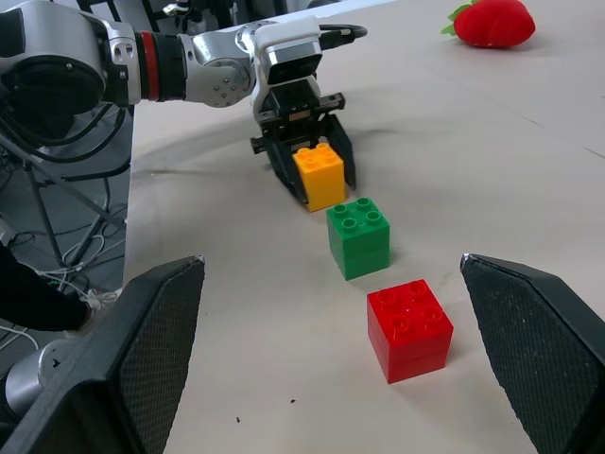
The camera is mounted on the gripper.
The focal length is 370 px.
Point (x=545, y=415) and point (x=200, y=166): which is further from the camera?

point (x=200, y=166)

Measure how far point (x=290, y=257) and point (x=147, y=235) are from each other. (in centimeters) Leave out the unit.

12.6

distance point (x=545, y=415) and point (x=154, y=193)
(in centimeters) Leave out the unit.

34.4

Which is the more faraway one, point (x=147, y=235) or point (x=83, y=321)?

point (x=83, y=321)

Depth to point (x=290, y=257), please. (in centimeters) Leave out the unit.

26.1

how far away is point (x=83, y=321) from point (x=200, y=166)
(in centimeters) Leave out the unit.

104.3

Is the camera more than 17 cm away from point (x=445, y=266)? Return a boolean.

true

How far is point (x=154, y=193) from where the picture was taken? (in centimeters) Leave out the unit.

35.3

